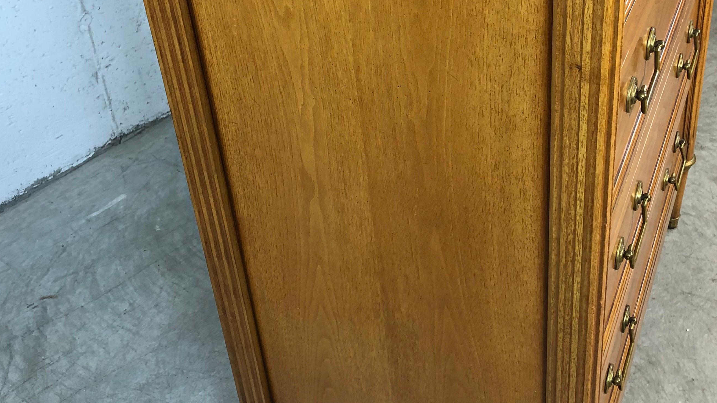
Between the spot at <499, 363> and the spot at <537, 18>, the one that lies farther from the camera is the spot at <499, 363>.
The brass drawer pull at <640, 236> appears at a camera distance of 1.81 m.
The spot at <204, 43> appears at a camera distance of 1.60 m.
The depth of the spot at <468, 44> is 1.42 m.
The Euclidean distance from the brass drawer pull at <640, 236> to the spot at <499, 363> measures 0.32 m.
